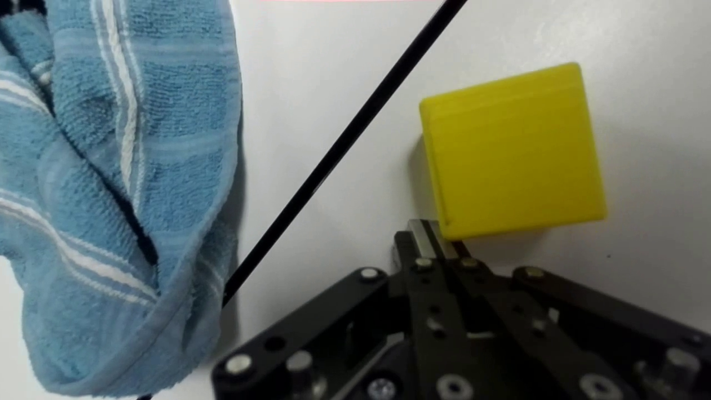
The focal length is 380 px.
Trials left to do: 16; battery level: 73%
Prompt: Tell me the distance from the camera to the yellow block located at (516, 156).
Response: About 122 mm

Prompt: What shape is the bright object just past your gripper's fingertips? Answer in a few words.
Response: Cube-like, with slightly rounded edges

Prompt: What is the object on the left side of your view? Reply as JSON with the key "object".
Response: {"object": "cloth"}

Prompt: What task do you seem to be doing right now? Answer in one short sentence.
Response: I seem to be picking up or placing a yellow block.

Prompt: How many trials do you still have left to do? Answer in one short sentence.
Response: I have 16 trials left to do.

